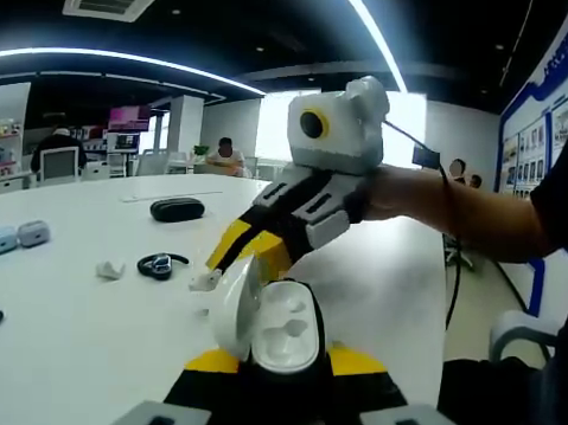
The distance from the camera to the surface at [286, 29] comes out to 273 cm.
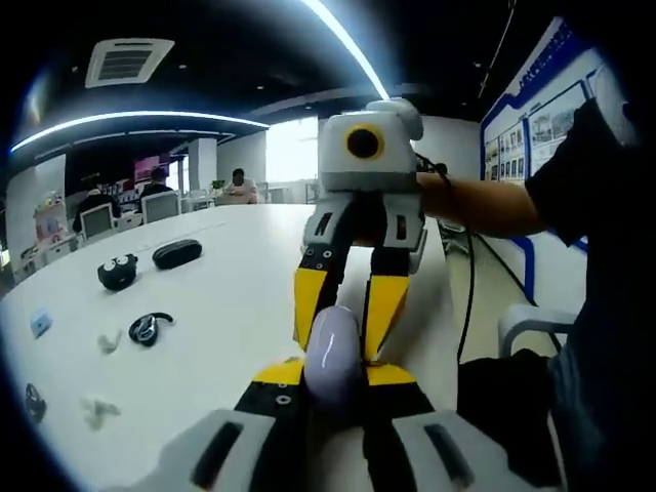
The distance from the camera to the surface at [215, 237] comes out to 42 cm.
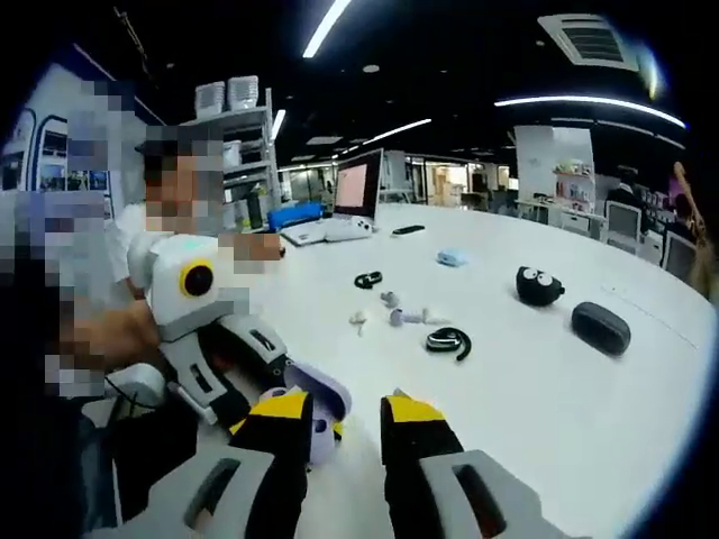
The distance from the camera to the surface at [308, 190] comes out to 548 cm.
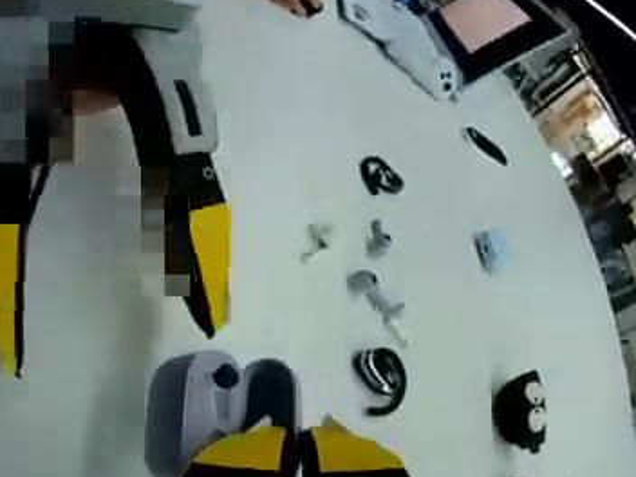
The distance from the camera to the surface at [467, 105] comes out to 67 cm.
